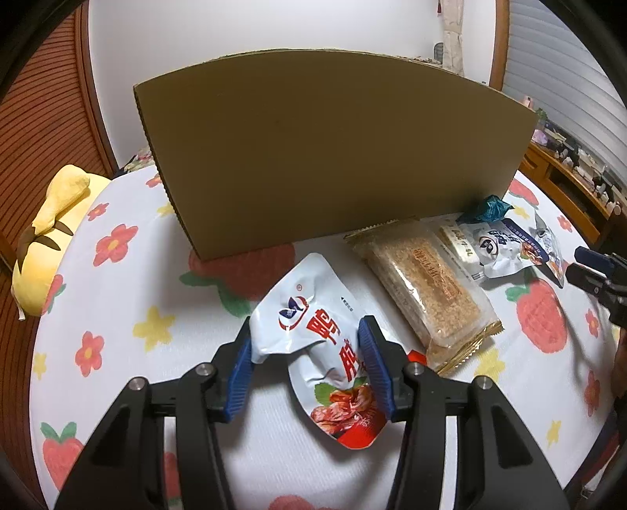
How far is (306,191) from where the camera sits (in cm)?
13.5

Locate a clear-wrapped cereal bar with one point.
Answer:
(427, 286)

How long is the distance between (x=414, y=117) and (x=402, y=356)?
0.397ft

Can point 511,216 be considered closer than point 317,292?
No

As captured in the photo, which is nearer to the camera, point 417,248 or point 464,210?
point 417,248

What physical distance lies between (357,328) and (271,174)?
0.09 metres

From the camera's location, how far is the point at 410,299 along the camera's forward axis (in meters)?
0.12

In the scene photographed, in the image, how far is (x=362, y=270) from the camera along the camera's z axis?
153mm

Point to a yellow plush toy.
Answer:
[47, 231]

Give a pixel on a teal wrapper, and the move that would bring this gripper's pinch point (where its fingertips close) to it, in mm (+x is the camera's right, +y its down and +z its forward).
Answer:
(489, 207), offset (150, -79, 28)

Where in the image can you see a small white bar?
[458, 243]

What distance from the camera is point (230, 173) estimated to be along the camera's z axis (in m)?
0.11

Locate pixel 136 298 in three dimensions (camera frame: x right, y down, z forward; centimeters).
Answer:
(-12.3, 2.7, 13.5)

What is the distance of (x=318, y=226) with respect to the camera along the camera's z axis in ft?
0.53

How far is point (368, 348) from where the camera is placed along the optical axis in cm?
9.4

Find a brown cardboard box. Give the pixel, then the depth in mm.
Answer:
(325, 148), 115 mm

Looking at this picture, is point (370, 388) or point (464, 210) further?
point (464, 210)

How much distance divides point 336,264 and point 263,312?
6.6cm

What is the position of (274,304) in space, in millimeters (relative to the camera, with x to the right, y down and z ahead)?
(-17, 20, 109)

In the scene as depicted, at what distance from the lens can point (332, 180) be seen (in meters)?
0.13

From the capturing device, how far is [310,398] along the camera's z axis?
9.0cm

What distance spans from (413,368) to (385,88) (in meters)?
0.12
